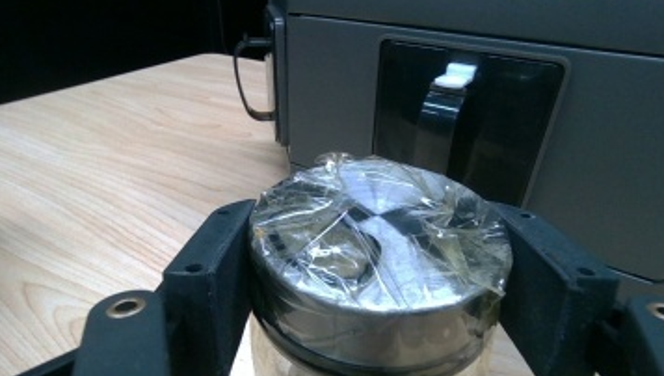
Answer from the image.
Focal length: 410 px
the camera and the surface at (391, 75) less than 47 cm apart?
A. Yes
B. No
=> A. Yes
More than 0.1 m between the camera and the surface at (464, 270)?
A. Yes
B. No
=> B. No
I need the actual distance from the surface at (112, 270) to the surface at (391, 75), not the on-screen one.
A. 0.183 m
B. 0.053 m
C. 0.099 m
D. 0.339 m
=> A. 0.183 m
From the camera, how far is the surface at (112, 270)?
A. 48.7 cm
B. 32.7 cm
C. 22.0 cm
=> C. 22.0 cm
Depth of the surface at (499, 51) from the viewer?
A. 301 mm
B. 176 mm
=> B. 176 mm
